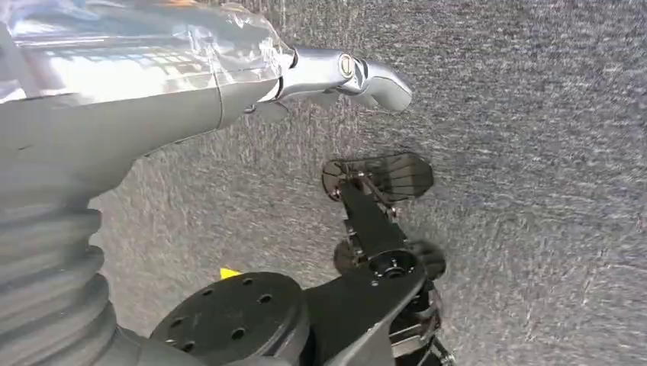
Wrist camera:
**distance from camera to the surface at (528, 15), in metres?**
0.421 meters

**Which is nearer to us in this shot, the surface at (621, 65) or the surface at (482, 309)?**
The surface at (621, 65)

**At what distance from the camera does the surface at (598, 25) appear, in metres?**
0.405 meters

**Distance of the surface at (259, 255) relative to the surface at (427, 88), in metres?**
0.516 meters

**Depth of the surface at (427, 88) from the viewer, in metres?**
0.496 meters

